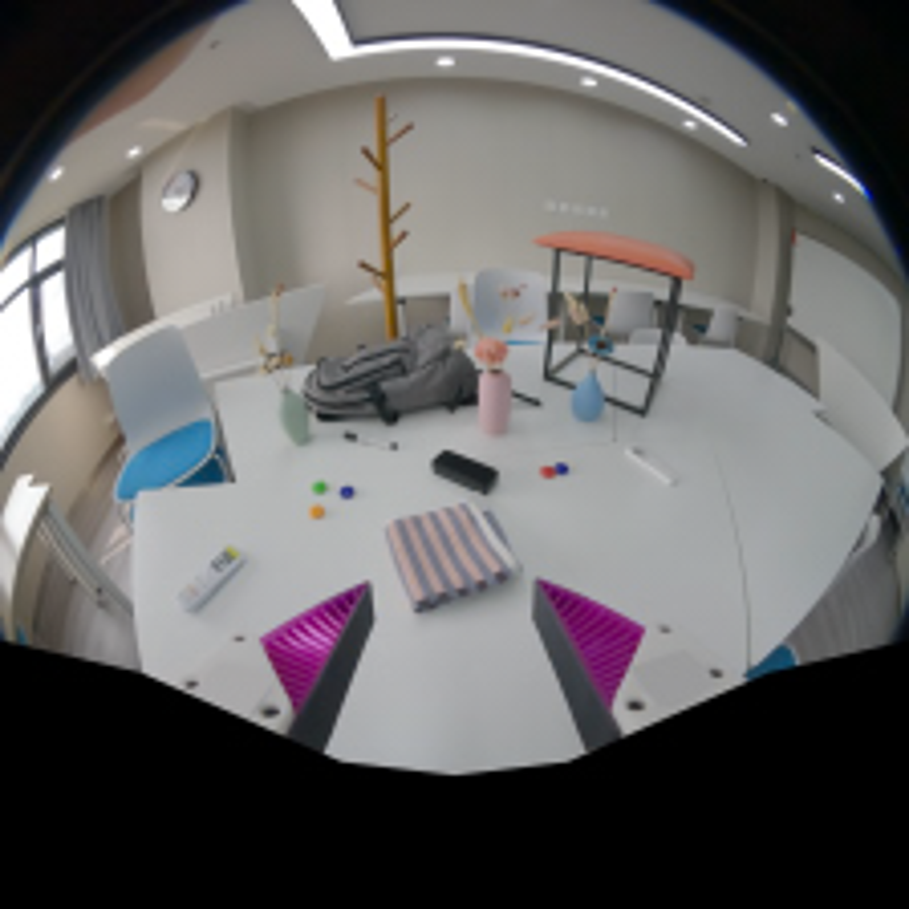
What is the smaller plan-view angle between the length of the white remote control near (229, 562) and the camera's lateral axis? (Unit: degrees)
64
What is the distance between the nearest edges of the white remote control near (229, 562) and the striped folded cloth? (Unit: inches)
11
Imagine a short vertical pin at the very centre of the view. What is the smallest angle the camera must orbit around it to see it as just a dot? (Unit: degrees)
52
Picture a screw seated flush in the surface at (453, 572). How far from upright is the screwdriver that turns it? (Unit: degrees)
4
